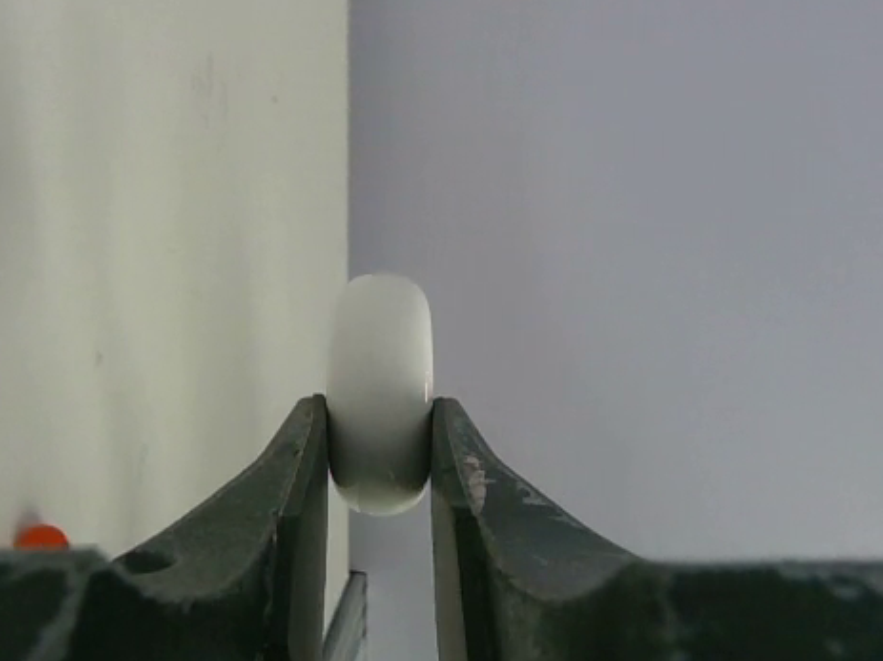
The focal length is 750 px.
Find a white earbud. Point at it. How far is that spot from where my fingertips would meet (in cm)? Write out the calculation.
Where the fingertips would meet: at (379, 409), depth ≈ 14.9 cm
White earbud: at (382, 351), depth ≈ 13.5 cm
Forward = object depth - fingertip depth = 13.5 - 14.9 = -1.4 cm
Right of the fingertips ≈ 0.1 cm
Down from the fingertips ≈ -1.2 cm
Straight-line distance = sqrt(forward^2 + right^2 + down^2) = sqrt((-1.4)^2 + 0.1^2 + (-1.2)^2) = 1.8 cm
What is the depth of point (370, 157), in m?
0.694
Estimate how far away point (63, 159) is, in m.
0.242
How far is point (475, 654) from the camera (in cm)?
8.7
